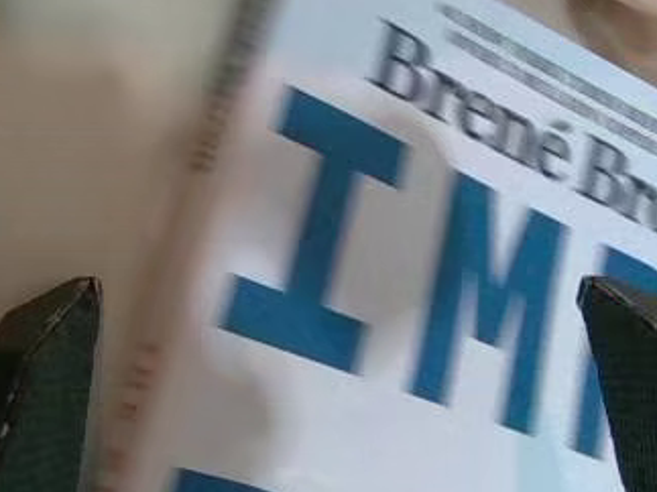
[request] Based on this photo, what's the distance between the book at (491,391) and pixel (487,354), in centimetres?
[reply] About 0.6 centimetres.
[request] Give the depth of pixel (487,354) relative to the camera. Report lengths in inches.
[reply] About 5.9 inches.
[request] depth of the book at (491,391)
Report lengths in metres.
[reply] About 0.149 metres.
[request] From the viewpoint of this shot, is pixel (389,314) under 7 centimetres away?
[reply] No.
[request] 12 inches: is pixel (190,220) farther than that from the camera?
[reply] No.
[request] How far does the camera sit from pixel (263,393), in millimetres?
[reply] About 127 millimetres.
